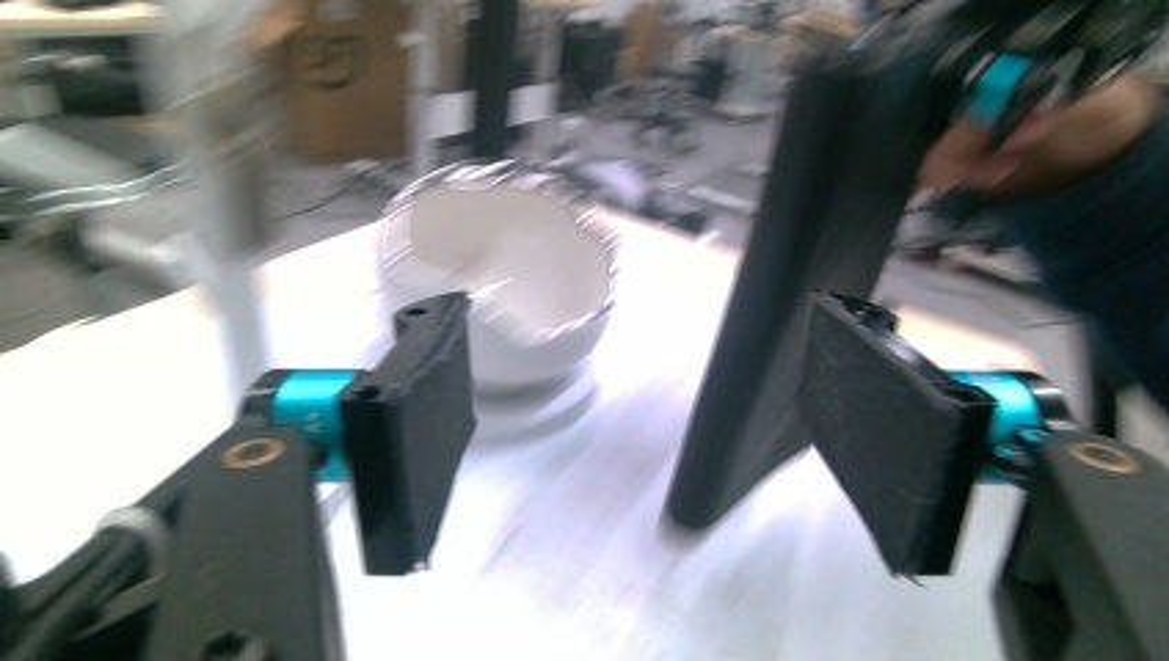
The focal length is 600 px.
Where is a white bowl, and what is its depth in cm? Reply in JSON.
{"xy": [492, 235], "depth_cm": 35.7}
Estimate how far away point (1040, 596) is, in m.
0.068
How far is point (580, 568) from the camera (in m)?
0.261
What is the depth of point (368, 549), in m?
0.086
